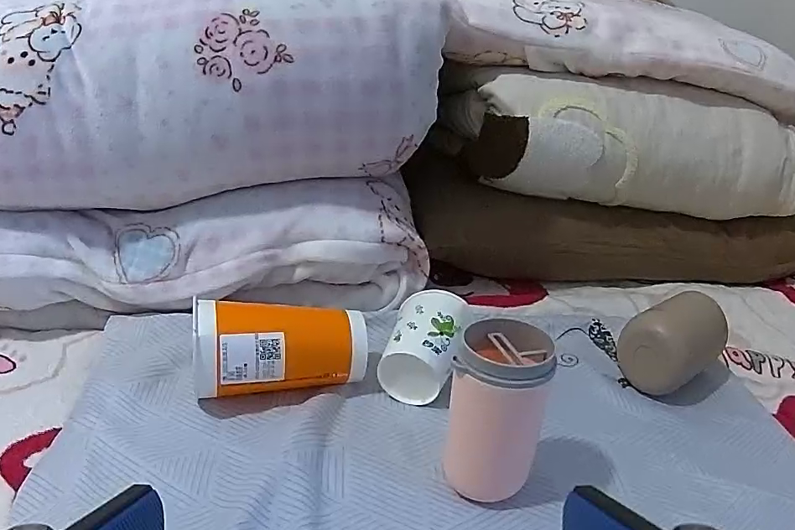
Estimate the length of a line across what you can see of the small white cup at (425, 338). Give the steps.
Real span ≈ 10.3 cm
Opposite edges: (401, 403), (444, 291)
Span in the image = √((444 − 401)² + (403 − 291)²) = 120 px
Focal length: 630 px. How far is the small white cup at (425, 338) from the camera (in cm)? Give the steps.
Distance from the camera = focal length × real span ÷ span in the image = 630 × 10.3 ÷ 120 = 54.1 cm
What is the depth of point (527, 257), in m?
0.734
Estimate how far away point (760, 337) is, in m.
0.675
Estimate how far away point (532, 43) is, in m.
0.642
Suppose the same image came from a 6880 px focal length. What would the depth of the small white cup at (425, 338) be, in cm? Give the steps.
Distance from the camera = focal length × real span ÷ span in the image = 6880 × 10.3 ÷ 120 = 590.5 cm
